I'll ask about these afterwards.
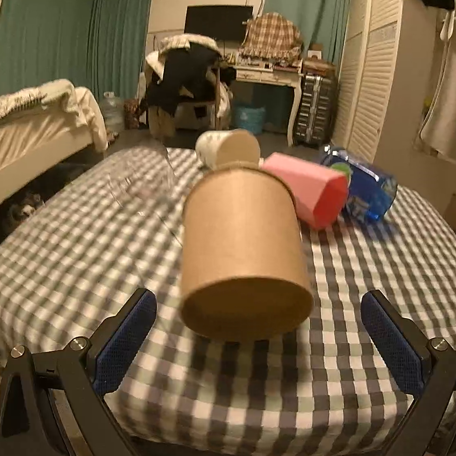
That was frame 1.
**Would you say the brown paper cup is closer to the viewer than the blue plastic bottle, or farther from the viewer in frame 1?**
closer

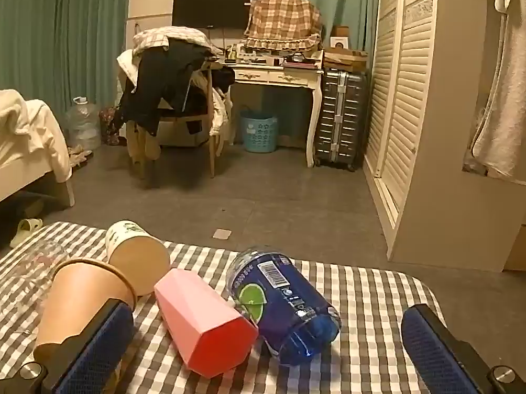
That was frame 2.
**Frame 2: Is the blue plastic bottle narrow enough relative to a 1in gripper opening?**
No.

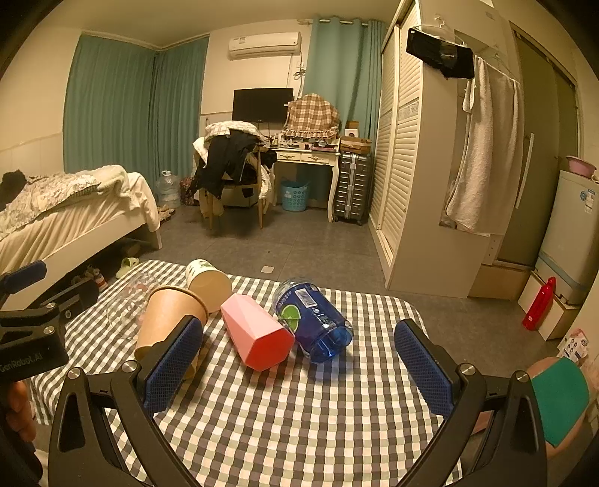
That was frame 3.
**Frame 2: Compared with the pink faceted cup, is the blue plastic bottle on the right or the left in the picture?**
right

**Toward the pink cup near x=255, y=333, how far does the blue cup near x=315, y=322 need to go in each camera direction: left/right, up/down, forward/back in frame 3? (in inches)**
2.5 left / 0.2 down / 0.9 back

